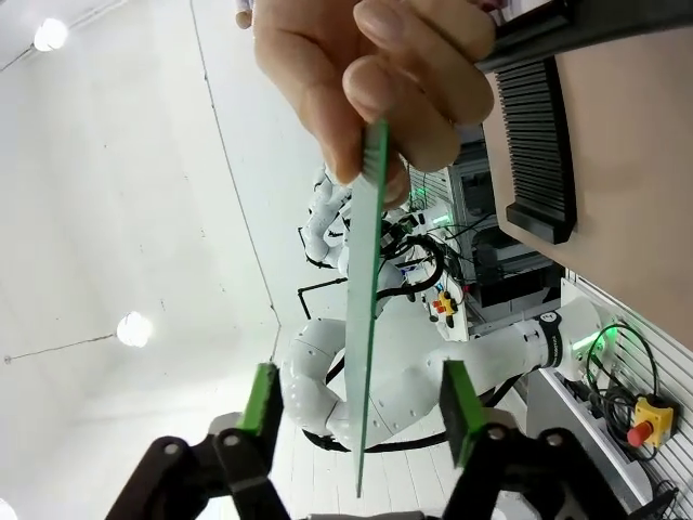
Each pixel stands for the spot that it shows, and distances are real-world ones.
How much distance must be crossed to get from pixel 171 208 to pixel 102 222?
107.7 cm

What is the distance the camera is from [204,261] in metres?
5.256

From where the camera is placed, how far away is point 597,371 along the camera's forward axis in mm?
759

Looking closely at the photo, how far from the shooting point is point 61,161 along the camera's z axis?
166.00 inches

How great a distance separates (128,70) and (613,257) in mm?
5430

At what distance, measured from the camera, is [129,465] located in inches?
128.08

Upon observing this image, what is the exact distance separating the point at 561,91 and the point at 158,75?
5093 mm

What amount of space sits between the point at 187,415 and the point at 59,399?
2.110m

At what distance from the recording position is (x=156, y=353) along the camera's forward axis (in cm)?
556.3

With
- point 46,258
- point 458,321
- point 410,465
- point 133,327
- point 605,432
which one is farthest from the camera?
point 46,258

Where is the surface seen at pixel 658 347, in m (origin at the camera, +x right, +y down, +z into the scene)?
(0.576, 0.146, 0.548)

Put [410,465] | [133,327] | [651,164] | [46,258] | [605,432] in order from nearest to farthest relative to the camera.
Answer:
[651,164] → [605,432] → [410,465] → [133,327] → [46,258]

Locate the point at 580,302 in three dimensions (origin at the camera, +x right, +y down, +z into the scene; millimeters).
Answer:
(526, 78, 771)

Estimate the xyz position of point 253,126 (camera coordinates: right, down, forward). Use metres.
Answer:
(-1.207, -1.827, 4.695)

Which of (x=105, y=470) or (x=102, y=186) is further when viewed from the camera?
(x=102, y=186)

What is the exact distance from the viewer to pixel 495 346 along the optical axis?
2.491 feet

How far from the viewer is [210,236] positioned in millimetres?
5153

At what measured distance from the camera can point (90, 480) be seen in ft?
9.981

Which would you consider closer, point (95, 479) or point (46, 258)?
point (95, 479)

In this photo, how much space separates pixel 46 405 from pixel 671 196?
5895 mm

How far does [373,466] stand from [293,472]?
0.667m

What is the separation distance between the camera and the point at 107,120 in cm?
421.0
